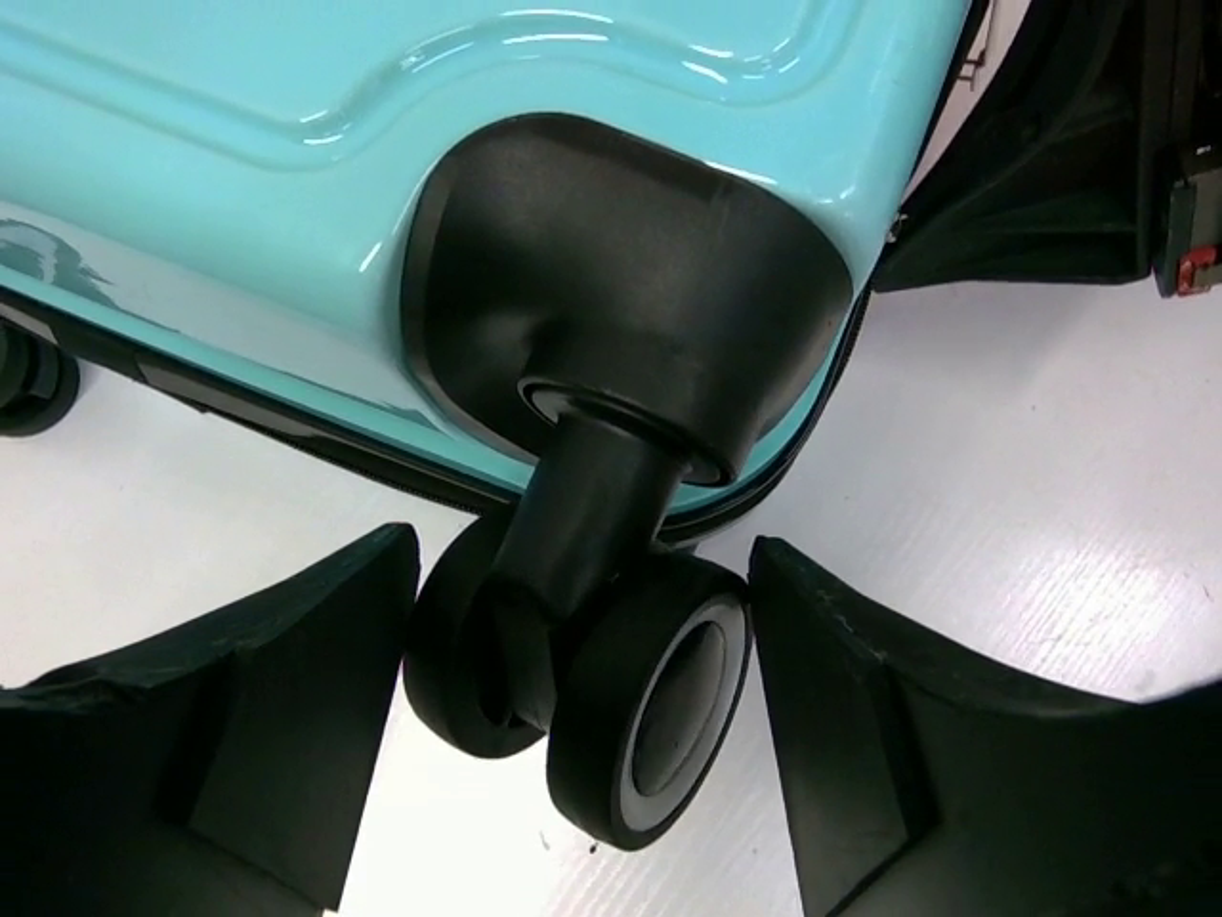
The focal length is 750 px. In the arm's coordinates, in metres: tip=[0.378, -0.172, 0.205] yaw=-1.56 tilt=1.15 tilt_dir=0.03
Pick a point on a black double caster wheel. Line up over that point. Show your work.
Black double caster wheel: pixel (631, 698)
Going straight down, the gripper lands at: (580, 549)
Error right in the picture ≈ 0.011 m
Error up in the picture ≈ -0.027 m
Picture right, in the arm's axes = (cos(yaw), sin(yaw)) = (cos(-1.56), sin(-1.56)) = (0.011, -1.000)
Picture up, in the arm's axes = (-sin(yaw), cos(yaw)) = (1.000, 0.011)
Move = error right × picture right + error up × picture up = 0.011 × (0.011, -1.000) + (-0.027) × (1.000, 0.011) = (-0.027, -0.011) m
New position = tip + move = (0.378, -0.172) + (-0.027, -0.011) = (0.351, -0.183) m
Length of the move = √((-0.027)² + (-0.011)²) = 0.029 m
Lined up before the move (within 0.02 m)? 0.029 ≥ 0.02, so no
